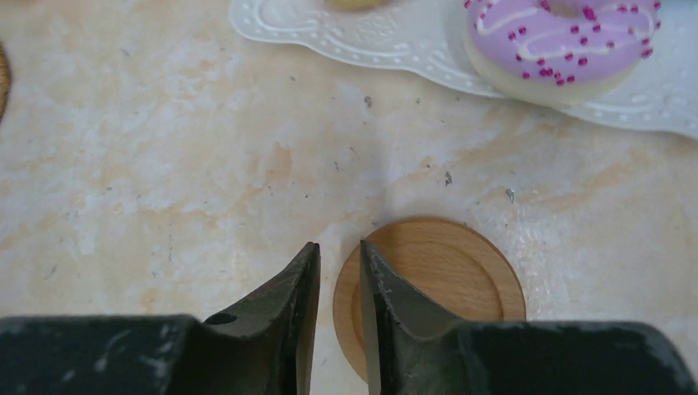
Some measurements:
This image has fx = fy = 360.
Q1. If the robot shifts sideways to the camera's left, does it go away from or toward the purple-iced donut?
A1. Away from

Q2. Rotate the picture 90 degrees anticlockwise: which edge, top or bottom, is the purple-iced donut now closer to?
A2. Top

